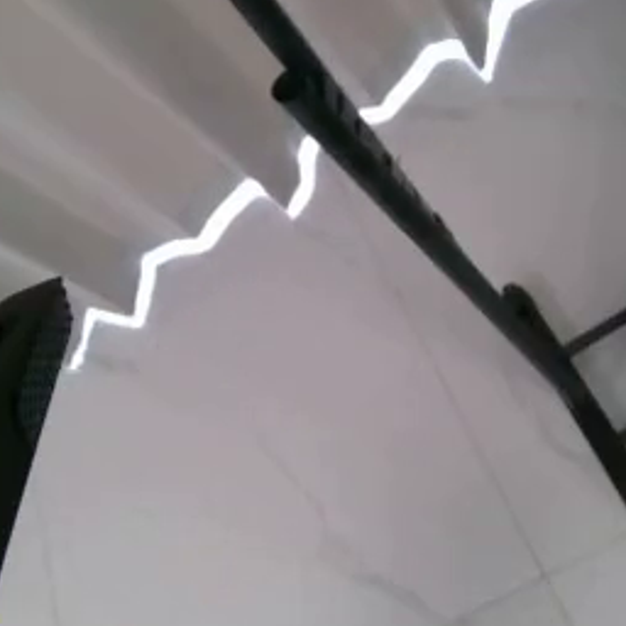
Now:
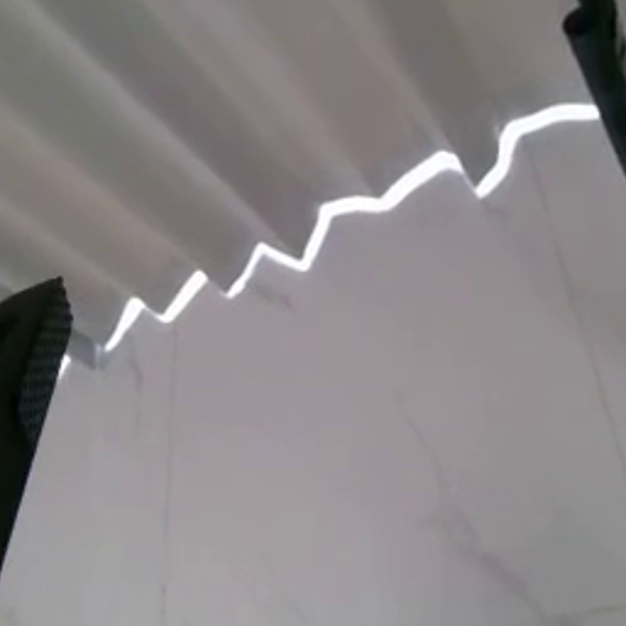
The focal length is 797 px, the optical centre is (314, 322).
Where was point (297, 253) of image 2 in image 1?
[128, 310]
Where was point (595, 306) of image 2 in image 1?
[423, 305]
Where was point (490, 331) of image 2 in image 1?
[331, 351]
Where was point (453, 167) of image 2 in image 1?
[260, 194]
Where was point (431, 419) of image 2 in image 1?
[295, 452]
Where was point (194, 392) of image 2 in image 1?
[57, 479]
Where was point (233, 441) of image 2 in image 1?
[107, 521]
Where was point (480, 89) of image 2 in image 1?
[266, 116]
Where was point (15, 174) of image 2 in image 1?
out of view
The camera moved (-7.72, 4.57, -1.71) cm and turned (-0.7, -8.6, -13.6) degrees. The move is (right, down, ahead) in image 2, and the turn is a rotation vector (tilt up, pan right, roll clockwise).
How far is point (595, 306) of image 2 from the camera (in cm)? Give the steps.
Match in image 1: (423, 305)
Lens distortion: small
Corrected for the turn = (423, 305) rotated by (0.7, 8.6, 13.6) degrees = (549, 336)
Shift in x = 549 - 595 = -46 px
Pixels from centre = 549 - 314 = 235 px
Depth = (focal length × move right - pixels from centre × move ahead) / shift = (797 × (-7.72) - 235 × (-1.71)) / (-46) = (-6152.84 - (-401.85)) / (-46) = -5750.99 / (-46) = 125.0 cm
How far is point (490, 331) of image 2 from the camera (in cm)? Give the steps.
Match in image 1: (331, 351)
Lens distortion: small
Corrected for the turn = (331, 351) rotated by (0.7, 8.6, 13.6) degrees = (445, 359)
Shift in x = 445 - 490 = -45 px
Pixels from centre = 445 - 314 = 131 px
Depth = (focal length × move right - pixels from centre × move ahead) / shift = (797 × (-7.72) - 131 × (-1.71)) / (-45) = (-6152.84 - (-224.01)) / (-45) = -5928.83 / (-45) = 131.8 cm
